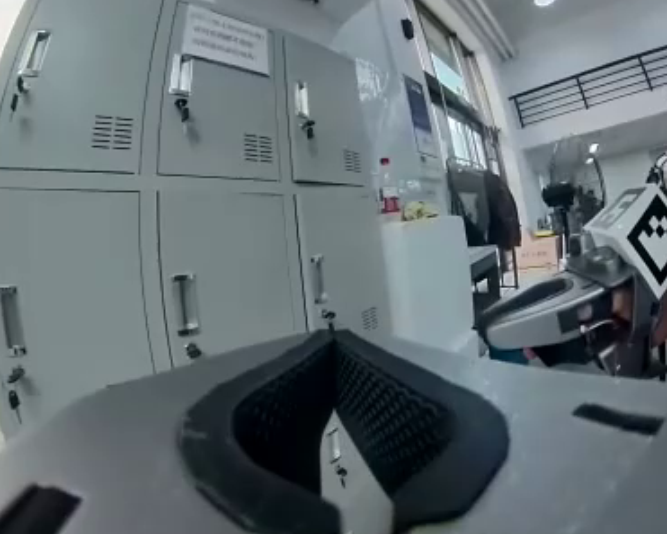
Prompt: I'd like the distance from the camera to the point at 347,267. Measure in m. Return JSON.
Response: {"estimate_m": 0.7}

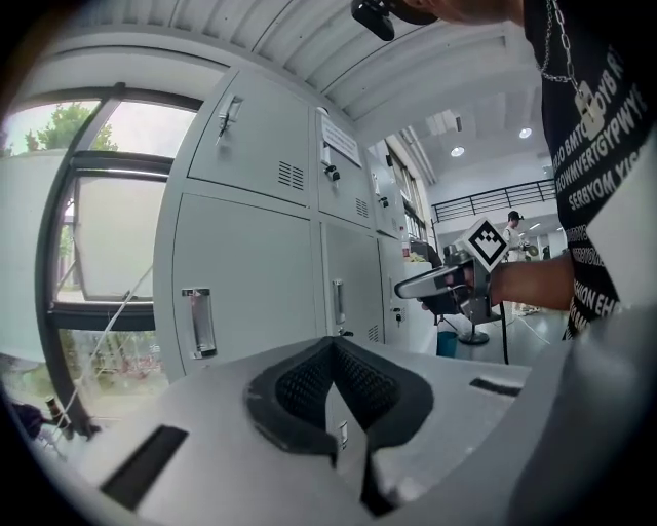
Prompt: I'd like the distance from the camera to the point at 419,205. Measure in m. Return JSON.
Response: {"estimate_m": 5.1}

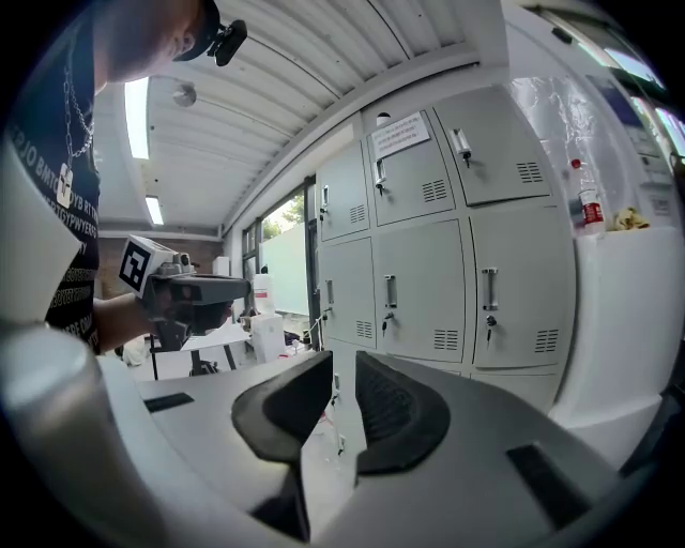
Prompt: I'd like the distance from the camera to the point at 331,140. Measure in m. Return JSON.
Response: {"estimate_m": 1.4}

